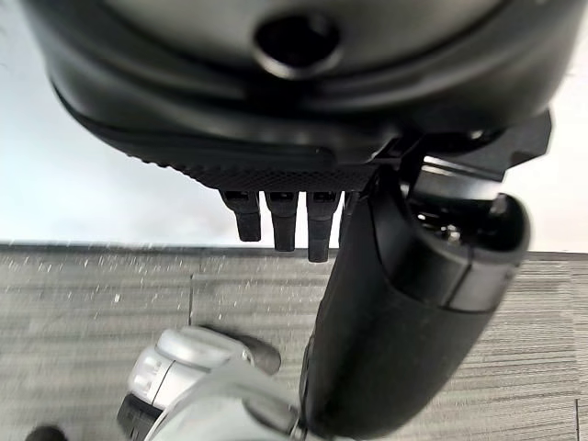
The camera sees pixel column 96, row 316 at a depth of 52.2 centimetres.
As for pixel column 514, row 401 and pixel column 470, row 310, the farther away is pixel column 514, row 401.
The z-distance from the camera to pixel column 228, row 410 is 18.9 centimetres.
In this image, the depth of pixel column 163, row 424 is roughly 19.1 centimetres.
